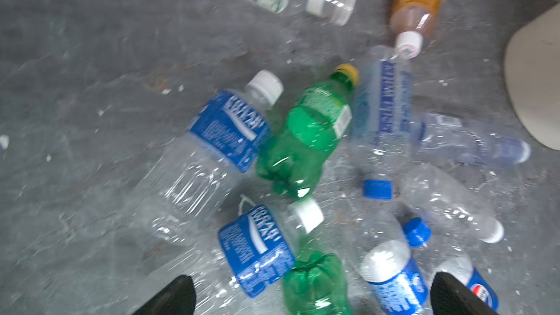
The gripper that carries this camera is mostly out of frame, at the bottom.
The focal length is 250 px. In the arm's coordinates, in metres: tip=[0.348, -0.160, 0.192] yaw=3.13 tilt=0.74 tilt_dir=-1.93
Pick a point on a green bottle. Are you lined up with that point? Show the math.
Green bottle: pixel (306, 141)
Going straight down, the gripper lands at: (270, 249)
Error right in the image ≈ 0.029 m
Error up in the image ≈ 0.087 m
Image right, in the arm's axes = (cos(yaw), sin(yaw)) = (cos(3.13), sin(3.13)) = (-1.000, 0.012)
Image up, in the arm's axes = (-sin(yaw), cos(yaw)) = (-0.012, -1.000)
Move = error right · image right + error up · image up = 0.029 · (-1.000, 0.012) + 0.087 · (-0.012, -1.000) = (-0.030, -0.087) m
Goal = tip + move = (0.348, -0.160) + (-0.030, -0.087) = (0.318, -0.247) m
Distance to move = √((-0.030)² + (-0.087)²) = 0.092 m
Lined up (within 0.02 m)? 0.092 ≥ 0.02, so no
